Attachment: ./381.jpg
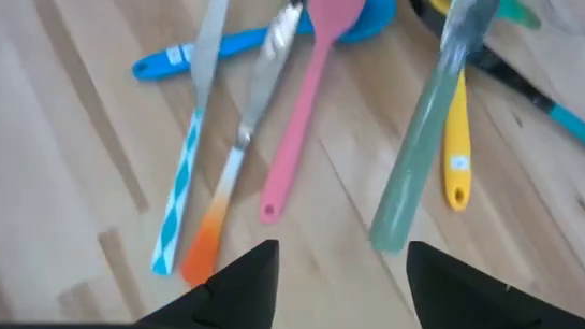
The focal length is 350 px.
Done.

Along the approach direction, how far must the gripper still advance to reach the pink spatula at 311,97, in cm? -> about 16.5 cm
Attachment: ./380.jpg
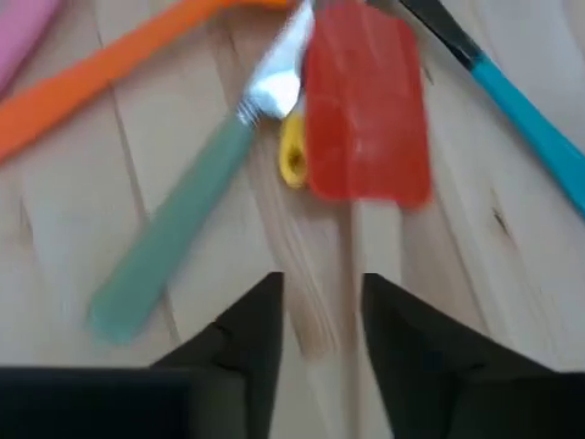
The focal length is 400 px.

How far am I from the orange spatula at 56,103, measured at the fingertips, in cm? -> about 13.0 cm
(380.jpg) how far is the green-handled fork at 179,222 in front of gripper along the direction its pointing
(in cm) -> about 5.2 cm
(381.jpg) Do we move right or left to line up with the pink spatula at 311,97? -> left
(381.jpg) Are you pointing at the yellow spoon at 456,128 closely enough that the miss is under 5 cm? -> no
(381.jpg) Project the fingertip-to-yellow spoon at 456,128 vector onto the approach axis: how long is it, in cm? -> about 15.4 cm
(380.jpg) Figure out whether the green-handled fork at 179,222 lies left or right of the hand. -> left
